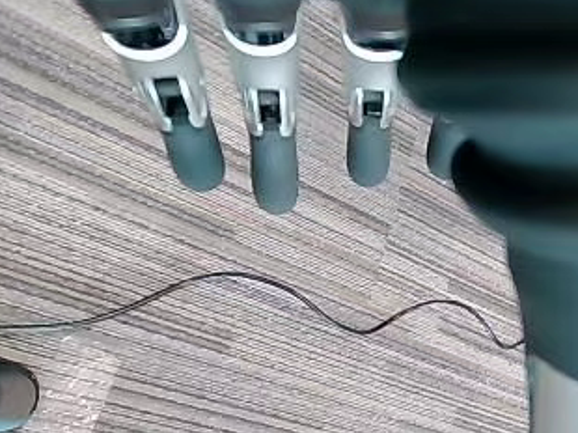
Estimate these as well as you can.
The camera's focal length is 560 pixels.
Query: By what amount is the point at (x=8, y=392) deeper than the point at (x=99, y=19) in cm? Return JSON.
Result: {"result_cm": 41.3}
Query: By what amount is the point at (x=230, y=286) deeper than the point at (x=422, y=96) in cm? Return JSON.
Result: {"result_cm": 58.1}
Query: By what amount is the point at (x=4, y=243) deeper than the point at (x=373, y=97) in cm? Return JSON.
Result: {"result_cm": 43.0}
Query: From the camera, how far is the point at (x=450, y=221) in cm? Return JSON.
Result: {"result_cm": 78.2}
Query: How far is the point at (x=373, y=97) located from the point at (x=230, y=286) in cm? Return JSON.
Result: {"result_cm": 52.3}
